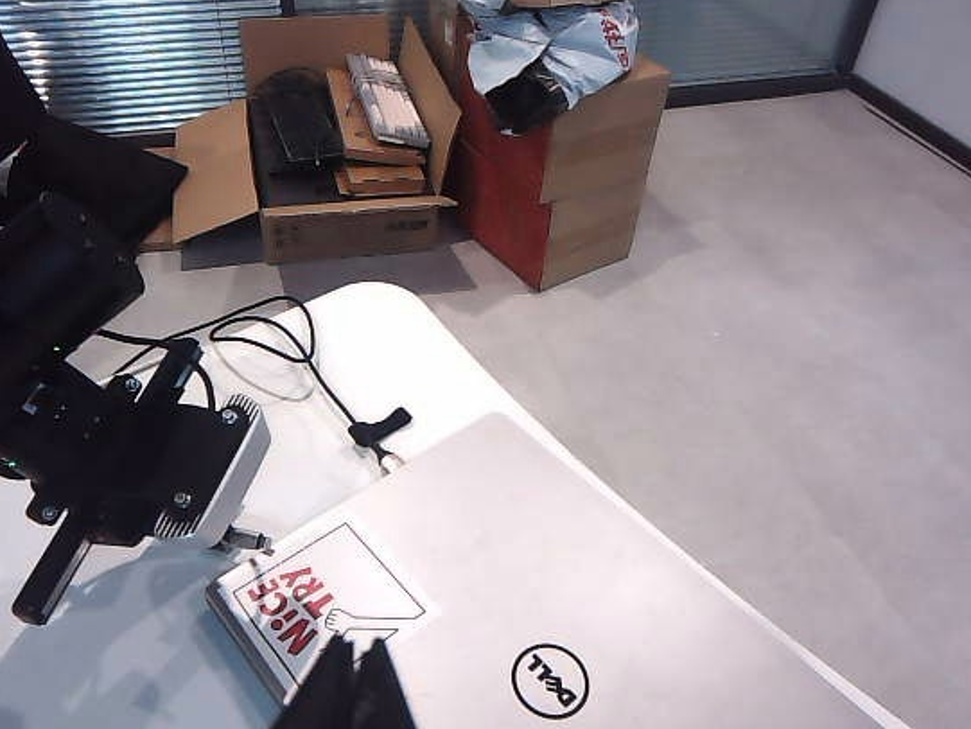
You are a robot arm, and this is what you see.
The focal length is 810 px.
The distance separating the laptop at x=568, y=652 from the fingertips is 37.3cm.
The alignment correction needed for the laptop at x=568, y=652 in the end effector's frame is 7.4cm right and 28.4cm down.
